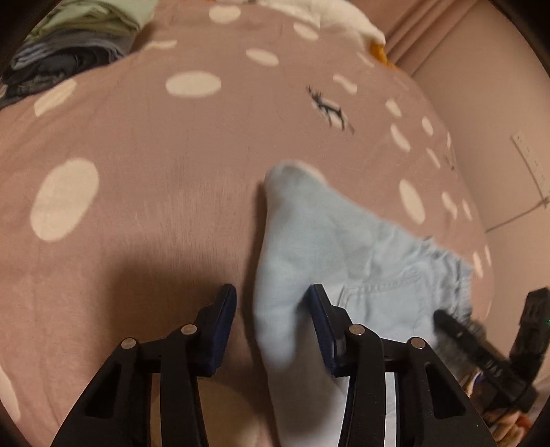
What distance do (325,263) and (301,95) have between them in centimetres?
26.2

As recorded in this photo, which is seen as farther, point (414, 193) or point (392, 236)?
point (414, 193)

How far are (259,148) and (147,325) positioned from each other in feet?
0.536

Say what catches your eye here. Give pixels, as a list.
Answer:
- wall [498, 86]

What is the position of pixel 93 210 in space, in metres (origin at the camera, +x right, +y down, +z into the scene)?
(-0.121, -0.016, 0.102)

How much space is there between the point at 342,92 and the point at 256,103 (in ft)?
0.792

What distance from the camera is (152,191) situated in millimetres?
126

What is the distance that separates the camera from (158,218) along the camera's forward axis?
0.395 ft

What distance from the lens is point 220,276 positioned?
12.2 centimetres

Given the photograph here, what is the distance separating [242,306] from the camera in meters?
0.120

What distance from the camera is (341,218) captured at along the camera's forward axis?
0.140 meters

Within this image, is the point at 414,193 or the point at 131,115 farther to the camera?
the point at 414,193

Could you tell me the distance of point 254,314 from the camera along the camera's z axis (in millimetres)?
111

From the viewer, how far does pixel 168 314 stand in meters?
0.101

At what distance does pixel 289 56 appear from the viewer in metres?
0.322

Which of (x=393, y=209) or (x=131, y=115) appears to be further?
(x=393, y=209)

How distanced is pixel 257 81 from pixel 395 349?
0.320 metres

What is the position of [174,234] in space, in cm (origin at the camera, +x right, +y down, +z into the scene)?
(-6.2, 0.0, 12.1)
